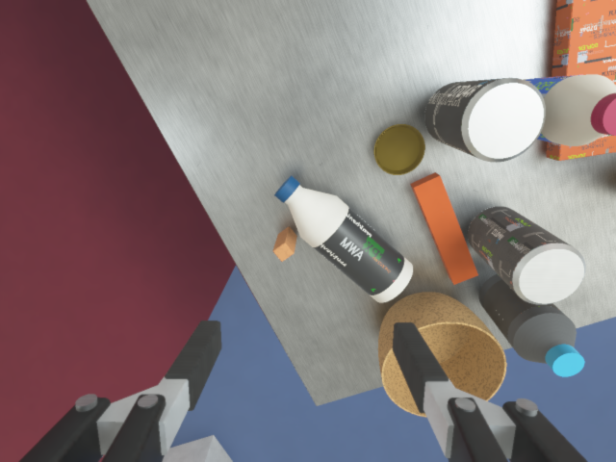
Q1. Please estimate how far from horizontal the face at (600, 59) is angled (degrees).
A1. 0

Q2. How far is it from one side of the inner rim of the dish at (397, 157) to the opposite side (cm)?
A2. 6

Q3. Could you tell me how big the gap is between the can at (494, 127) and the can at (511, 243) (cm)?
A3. 9

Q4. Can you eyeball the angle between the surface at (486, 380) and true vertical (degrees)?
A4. 2

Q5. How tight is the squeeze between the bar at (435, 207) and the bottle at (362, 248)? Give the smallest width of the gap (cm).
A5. 4

